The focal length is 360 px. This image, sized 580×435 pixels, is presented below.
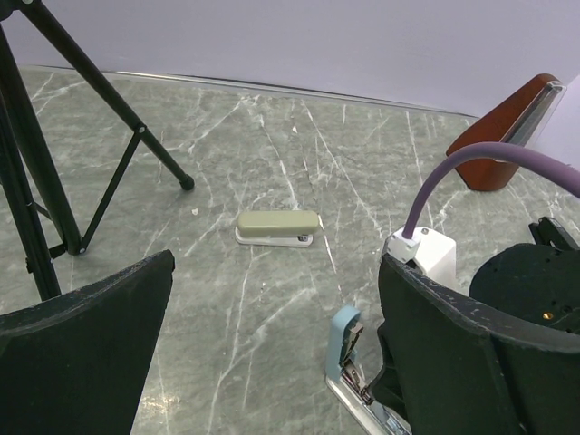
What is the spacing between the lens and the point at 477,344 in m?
0.07

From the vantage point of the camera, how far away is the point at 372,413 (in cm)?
38.4

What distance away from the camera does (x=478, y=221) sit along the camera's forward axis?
0.62 metres

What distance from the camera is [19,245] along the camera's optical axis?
1.277 feet

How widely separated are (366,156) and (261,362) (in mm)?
406

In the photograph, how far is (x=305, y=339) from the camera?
41.4 centimetres

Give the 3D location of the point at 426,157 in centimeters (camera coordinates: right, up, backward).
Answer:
(26.6, 12.1, -68.4)

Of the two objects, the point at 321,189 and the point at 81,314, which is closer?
the point at 81,314

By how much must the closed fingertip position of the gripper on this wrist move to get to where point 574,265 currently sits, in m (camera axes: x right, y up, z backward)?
(0.150, -0.005, -0.028)

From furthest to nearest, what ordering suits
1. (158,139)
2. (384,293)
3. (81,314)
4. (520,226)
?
1. (520,226)
2. (158,139)
3. (384,293)
4. (81,314)

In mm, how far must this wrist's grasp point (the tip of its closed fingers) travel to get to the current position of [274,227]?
295

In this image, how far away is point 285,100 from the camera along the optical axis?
670 millimetres

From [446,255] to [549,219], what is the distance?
0.49m

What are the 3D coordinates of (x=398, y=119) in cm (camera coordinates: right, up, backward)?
(22.8, 20.9, -73.6)

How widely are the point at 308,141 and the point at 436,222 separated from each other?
10.02 inches

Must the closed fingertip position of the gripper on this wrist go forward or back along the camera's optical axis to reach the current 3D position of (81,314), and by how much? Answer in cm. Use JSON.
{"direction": "back", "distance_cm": 6.5}

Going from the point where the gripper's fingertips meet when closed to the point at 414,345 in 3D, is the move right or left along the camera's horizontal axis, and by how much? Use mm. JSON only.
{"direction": "right", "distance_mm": 44}

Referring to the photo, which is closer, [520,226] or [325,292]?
[325,292]

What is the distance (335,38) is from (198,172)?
362 millimetres

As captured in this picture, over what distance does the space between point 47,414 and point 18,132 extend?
24.6cm

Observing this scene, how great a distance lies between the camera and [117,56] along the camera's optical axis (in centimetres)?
59.8

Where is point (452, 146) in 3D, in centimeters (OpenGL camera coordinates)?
(32.3, 14.5, -69.5)

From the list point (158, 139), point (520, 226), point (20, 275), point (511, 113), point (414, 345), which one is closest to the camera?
point (414, 345)

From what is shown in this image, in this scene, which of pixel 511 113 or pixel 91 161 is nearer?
pixel 91 161

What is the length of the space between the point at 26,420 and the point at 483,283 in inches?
8.50

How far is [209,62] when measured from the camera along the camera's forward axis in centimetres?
64.0

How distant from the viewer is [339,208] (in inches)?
21.50
